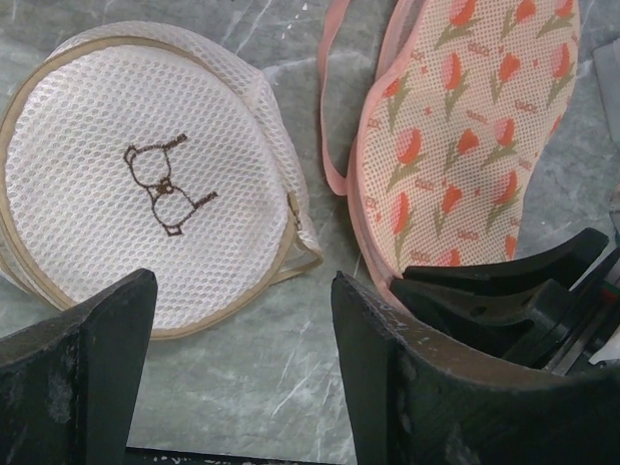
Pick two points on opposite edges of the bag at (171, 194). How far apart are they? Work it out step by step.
Physical size ≈ 20.3 cm
Edge pixels: (8, 105), (307, 269)
Size in the image = √((307 - 8)² + (269 - 105)²) = 341 px
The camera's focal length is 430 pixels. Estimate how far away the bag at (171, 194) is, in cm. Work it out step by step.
Distance from the camera = focal length · physical size / size in the image = 430 · 20.3 / 341 = 25.6 cm
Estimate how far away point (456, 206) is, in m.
0.33
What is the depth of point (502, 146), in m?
0.34
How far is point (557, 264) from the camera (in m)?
0.20
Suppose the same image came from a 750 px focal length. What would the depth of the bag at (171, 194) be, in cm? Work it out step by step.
Distance from the camera = focal length · physical size / size in the image = 750 · 20.3 / 341 = 44.6 cm
